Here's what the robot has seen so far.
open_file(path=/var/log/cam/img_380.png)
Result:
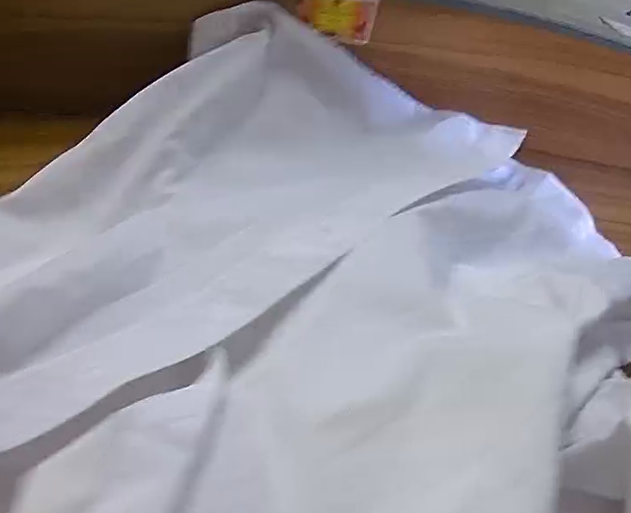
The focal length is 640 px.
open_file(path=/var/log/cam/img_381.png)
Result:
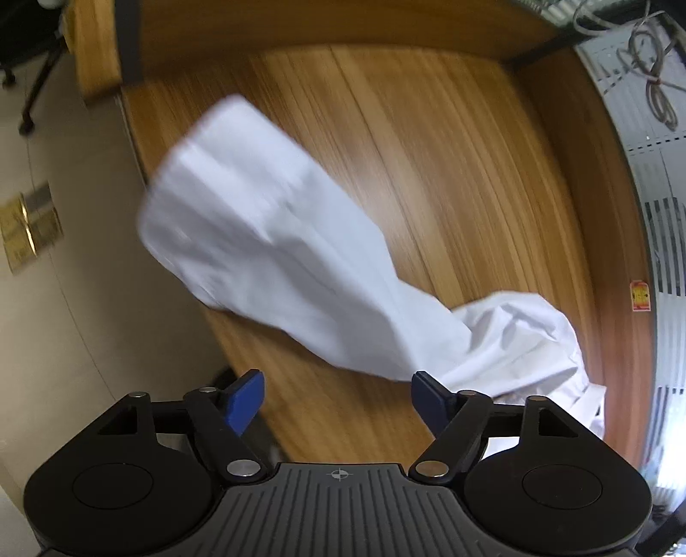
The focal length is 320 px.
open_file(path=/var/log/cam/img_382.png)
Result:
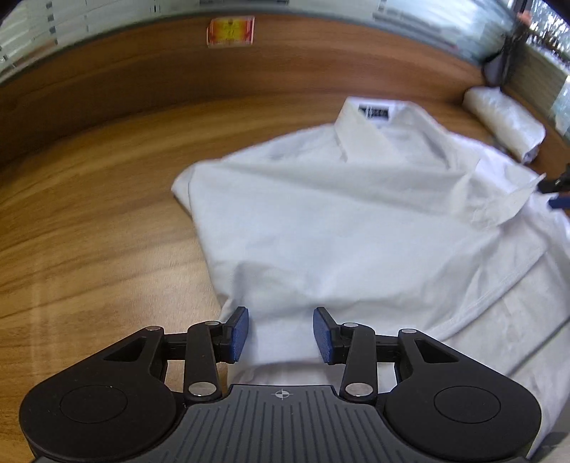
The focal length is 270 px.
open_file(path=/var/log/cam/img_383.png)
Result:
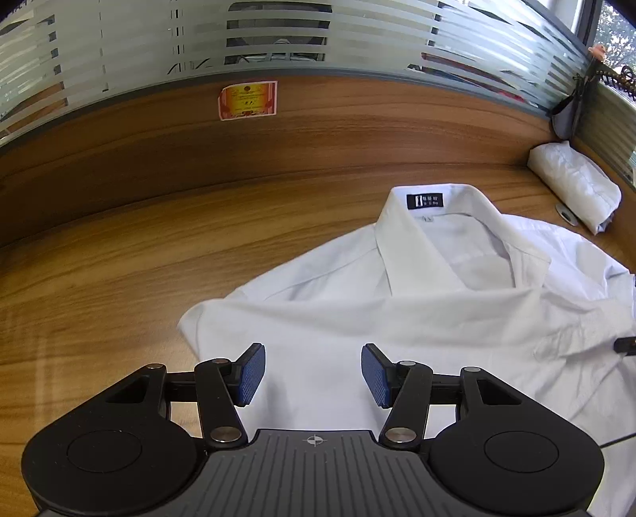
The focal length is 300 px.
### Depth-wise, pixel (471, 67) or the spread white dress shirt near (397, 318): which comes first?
the spread white dress shirt near (397, 318)

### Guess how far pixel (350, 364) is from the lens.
about 192 mm

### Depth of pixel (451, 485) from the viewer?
about 38 mm

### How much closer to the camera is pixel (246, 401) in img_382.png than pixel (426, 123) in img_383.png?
303 mm

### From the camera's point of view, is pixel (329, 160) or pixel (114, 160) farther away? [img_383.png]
pixel (329, 160)

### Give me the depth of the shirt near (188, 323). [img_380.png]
about 299 mm

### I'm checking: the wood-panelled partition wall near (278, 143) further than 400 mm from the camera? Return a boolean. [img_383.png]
false

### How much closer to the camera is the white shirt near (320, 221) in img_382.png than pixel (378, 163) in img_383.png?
192 mm

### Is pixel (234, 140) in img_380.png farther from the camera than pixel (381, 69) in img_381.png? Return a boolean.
true

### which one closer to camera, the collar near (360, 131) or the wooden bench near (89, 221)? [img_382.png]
the wooden bench

